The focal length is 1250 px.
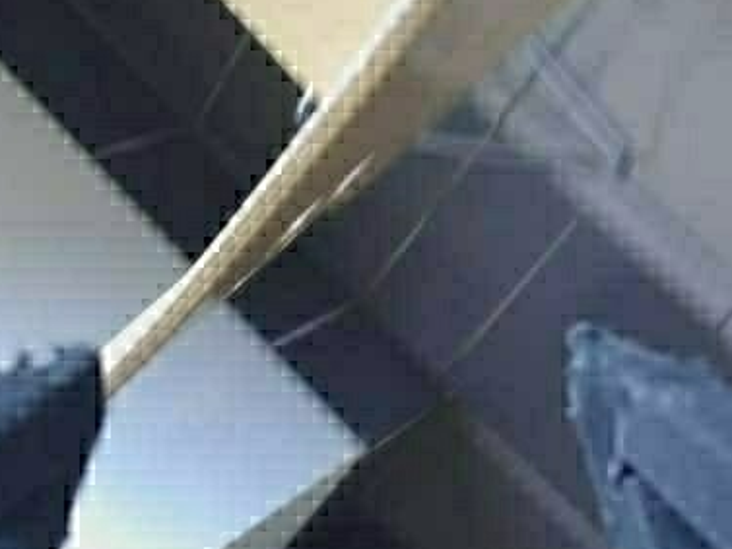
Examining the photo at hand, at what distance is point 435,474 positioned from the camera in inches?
49.96

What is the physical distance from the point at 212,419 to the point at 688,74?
1.662 feet

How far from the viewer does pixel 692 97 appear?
1036 mm

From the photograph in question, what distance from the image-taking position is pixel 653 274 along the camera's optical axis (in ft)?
3.603

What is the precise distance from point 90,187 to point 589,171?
49.0 centimetres

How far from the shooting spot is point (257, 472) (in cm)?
110.0

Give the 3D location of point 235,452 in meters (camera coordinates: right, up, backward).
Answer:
(-0.115, -0.158, -1.102)

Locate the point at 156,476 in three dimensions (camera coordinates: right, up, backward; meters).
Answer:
(-0.174, -0.168, -1.038)

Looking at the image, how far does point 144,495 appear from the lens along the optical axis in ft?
3.343

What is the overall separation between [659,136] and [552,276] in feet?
0.551

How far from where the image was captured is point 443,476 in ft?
4.153

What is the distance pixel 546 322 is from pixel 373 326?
19.2 cm

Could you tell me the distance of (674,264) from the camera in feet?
3.565

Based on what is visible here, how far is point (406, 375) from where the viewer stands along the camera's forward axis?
1.272 meters

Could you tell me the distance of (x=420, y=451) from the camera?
127.5 cm

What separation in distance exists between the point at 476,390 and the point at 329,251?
0.206 metres

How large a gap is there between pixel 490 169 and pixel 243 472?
0.355m

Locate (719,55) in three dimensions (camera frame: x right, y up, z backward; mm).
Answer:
(287, 179, -1013)
